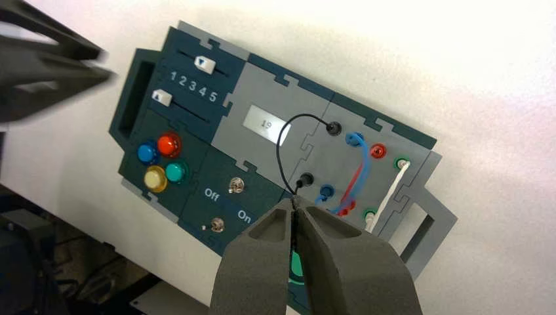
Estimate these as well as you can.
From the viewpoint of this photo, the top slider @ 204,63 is 11.6in away.
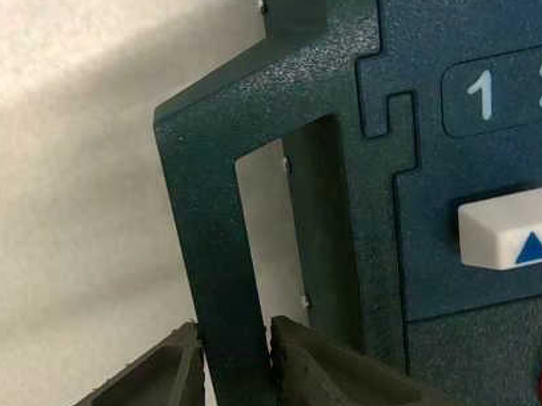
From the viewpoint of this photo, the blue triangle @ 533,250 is 5.0in away.
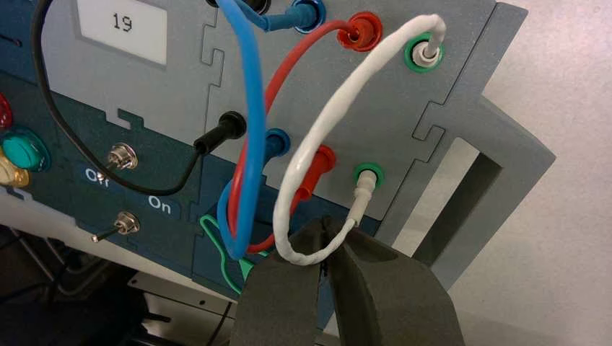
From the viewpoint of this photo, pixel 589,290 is 9.2in away.
